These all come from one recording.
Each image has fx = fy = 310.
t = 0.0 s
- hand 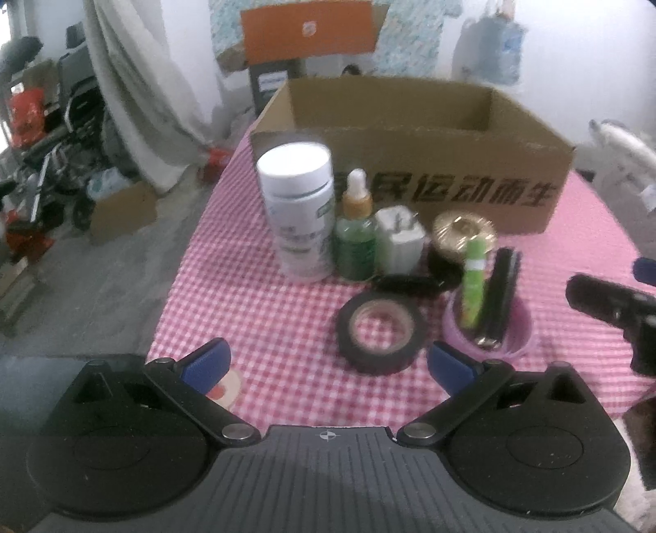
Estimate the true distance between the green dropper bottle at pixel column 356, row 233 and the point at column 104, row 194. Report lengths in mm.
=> Around 1448 mm.
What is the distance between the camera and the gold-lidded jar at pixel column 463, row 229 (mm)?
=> Around 232 mm.
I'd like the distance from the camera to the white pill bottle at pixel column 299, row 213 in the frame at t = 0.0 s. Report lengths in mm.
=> Around 207 mm.
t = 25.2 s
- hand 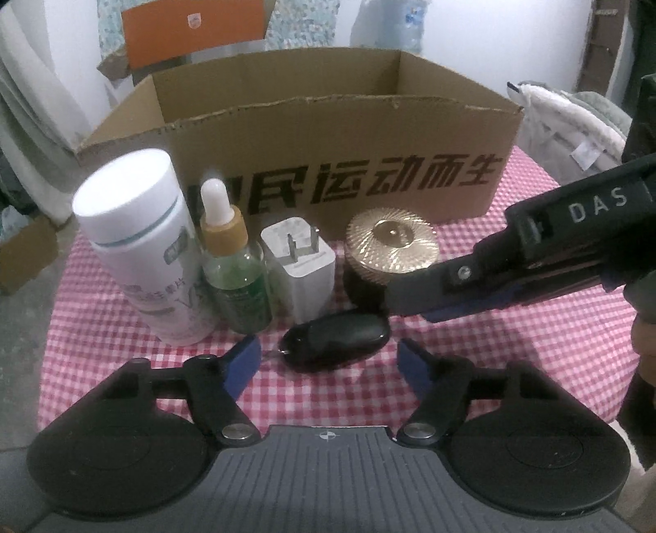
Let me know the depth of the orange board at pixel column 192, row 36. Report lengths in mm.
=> Around 643 mm.
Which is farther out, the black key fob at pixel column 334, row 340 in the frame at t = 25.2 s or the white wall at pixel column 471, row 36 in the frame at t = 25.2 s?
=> The white wall.
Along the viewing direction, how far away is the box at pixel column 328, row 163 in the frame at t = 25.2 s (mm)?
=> Around 175 mm.
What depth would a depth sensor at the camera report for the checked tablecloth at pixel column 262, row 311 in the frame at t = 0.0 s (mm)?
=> Around 246 mm.
